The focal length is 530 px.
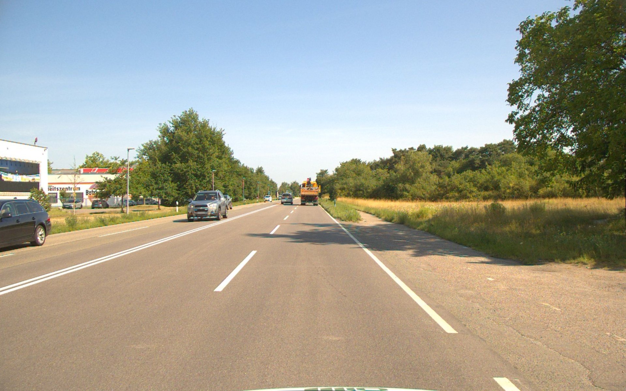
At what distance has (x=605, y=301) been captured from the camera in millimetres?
8408

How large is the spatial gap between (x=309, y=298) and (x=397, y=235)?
13546 millimetres

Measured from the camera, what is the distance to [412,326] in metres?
6.27

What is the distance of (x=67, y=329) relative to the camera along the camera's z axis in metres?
5.91

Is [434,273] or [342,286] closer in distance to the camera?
[342,286]

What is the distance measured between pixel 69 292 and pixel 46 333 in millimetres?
2480

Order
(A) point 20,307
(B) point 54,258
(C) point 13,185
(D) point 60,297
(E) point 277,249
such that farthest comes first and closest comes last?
(C) point 13,185 > (E) point 277,249 > (B) point 54,258 > (D) point 60,297 > (A) point 20,307

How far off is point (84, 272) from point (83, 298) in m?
2.72

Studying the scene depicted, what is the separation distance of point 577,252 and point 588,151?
7.05 metres

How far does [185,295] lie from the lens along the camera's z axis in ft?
26.4

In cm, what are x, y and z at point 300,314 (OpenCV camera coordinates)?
(-23, 154, 697)

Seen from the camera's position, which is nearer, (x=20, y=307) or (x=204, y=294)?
(x=20, y=307)

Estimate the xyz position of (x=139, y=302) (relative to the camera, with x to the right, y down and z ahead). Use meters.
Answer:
(-2.52, 1.49, 7.43)

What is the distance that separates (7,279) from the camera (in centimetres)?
948

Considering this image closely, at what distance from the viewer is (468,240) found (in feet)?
57.3

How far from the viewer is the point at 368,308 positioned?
7170 millimetres

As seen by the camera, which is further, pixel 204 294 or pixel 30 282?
pixel 30 282

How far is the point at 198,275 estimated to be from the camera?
9.98 metres

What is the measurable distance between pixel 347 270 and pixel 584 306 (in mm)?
4490

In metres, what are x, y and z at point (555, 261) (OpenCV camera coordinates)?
(5.83, 1.62, 12.92)

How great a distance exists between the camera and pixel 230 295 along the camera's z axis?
798 cm

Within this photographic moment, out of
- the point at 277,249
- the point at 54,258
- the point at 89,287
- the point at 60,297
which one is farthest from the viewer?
the point at 277,249

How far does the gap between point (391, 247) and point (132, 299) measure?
9.68m
